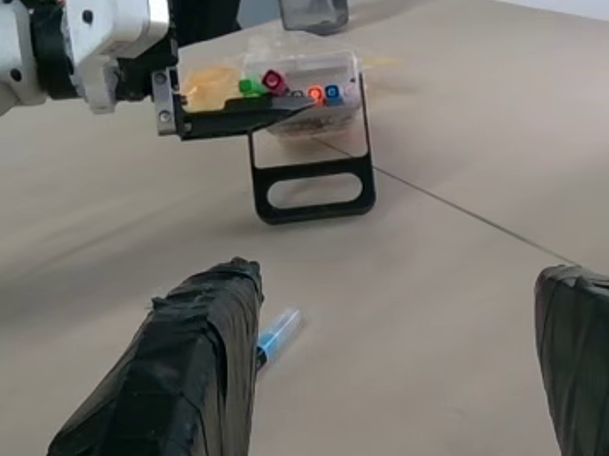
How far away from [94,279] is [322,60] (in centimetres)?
19.5

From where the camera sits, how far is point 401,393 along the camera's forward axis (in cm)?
28.7

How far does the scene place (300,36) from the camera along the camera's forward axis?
76.4 cm

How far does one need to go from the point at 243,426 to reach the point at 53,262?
0.374 m

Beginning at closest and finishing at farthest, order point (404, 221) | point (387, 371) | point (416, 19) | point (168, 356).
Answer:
point (168, 356), point (387, 371), point (404, 221), point (416, 19)

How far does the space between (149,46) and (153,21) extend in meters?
0.022

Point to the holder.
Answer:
(320, 120)

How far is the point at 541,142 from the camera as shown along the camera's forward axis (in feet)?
1.535

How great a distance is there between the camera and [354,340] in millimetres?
322

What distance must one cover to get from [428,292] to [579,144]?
191mm

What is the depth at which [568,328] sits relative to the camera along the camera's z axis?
8.5 centimetres

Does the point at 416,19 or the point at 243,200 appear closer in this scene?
the point at 243,200

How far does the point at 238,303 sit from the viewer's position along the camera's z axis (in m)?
0.087

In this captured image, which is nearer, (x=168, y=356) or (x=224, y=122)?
(x=168, y=356)

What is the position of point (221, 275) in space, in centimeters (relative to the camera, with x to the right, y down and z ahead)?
(-1.1, 0.7, 9.3)

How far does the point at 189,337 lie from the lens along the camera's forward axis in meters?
0.072

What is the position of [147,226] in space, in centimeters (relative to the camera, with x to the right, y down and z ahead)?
(-10.3, -0.1, 44.8)

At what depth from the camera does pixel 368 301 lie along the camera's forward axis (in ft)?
1.141
